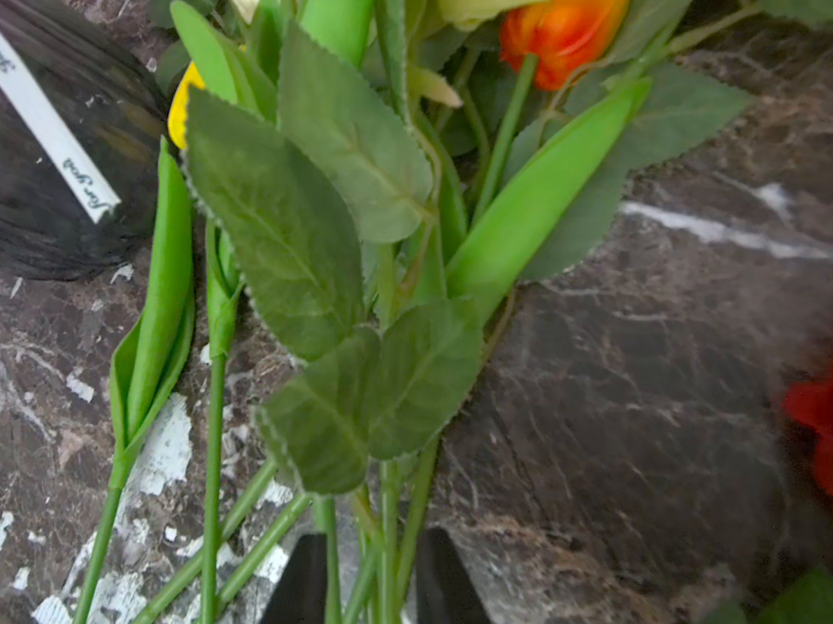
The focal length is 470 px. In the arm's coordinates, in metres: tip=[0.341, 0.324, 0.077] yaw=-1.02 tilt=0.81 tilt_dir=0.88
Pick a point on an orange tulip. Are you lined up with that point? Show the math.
Orange tulip: at (564, 28)
Going straight down, the gripper lands at: (424, 519)
Offset right in the image ≈ 0.054 m
Offset up in the image ≈ 0.134 m
Image right, in the arm's axes = (cos(yaw), sin(yaw)) = (cos(-1.02), sin(-1.02)) = (0.523, -0.852)
Image up, in the arm's axes = (-sin(yaw), cos(yaw)) = (0.852, 0.523)
Move = offset right × image right + offset up × image up = 0.054 × (0.523, -0.852) + 0.134 × (0.852, 0.523) = (0.142, 0.024) m
Target = tip + move = (0.341, 0.324) + (0.142, 0.024) = (0.483, 0.348) m
Length of the move = √(0.142² + 0.024²) = 0.144 m
Lined up (within 0.02 m)? 0.144 ≥ 0.02, so no
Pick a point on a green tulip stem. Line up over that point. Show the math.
Green tulip stem: at (508, 127)
Going straight down, the gripper lands at: (424, 519)
Offset right in the image ≈ 0.035 m
Offset up in the image ≈ 0.111 m
Image right, in the arm's axes = (cos(yaw), sin(yaw)) = (cos(-1.02), sin(-1.02)) = (0.523, -0.852)
Image up, in the arm's axes = (-sin(yaw), cos(yaw)) = (0.852, 0.523)
Move = offset right × image right + offset up × image up = 0.035 × (0.523, -0.852) + 0.111 × (0.852, 0.523) = (0.113, 0.028) m
Target = tip + move = (0.341, 0.324) + (0.113, 0.028) = (0.454, 0.352) m
Length of the move = √(0.113² + 0.028²) = 0.116 m
Lined up before the move (within 0.02 m)? 0.116 ≥ 0.02, so no
